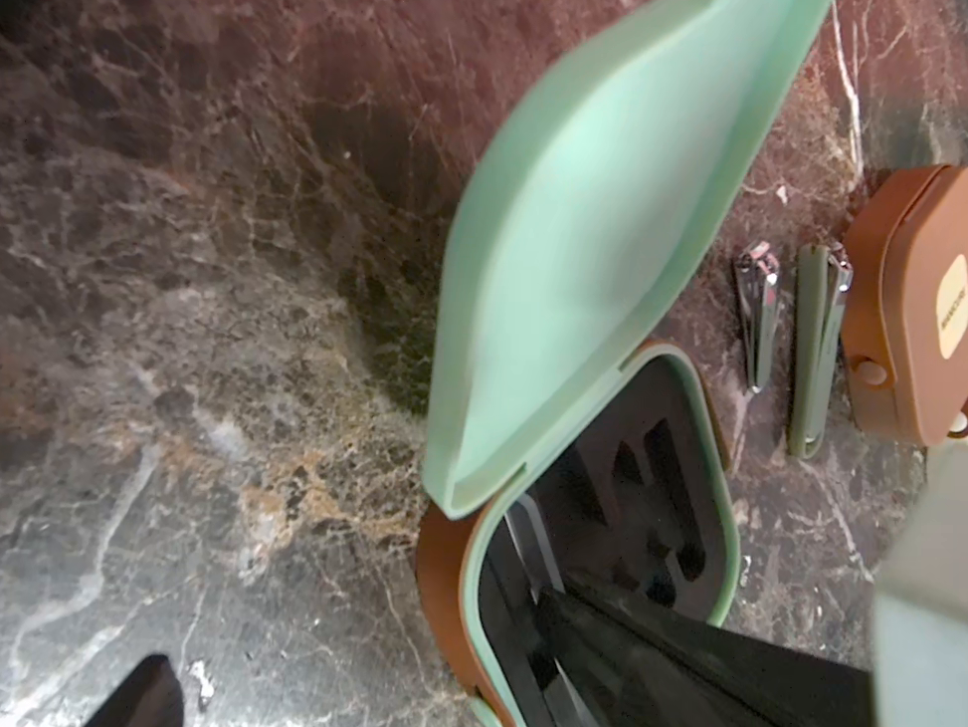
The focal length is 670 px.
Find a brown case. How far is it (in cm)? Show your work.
Pixel: (919, 323)
Endpoints: (917, 169), (917, 443)
Apparent size = 443 - 169 = 274 px
Actual size ≈ 11.9 cm
Depth = focal length · actual size / apparent size = 670 · 11.9 / 274 = 29.1 cm
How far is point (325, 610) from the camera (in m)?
0.16
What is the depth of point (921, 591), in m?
0.07
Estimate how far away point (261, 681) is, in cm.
15.4
